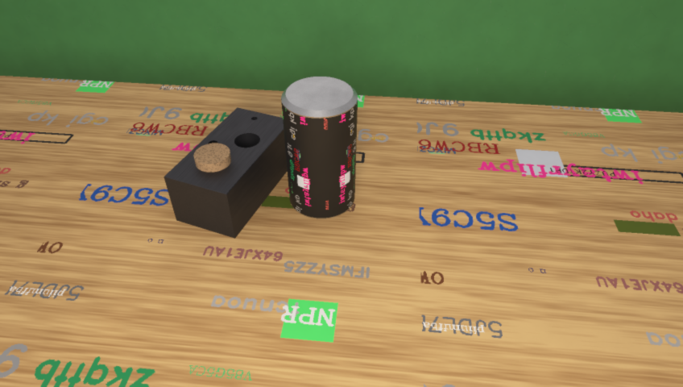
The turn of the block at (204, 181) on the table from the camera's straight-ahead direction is 21 deg.
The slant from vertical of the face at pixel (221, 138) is 89 deg.
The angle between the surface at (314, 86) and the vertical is 90 deg.
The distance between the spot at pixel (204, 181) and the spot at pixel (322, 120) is 12.1 cm.
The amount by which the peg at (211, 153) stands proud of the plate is 0.9 cm.
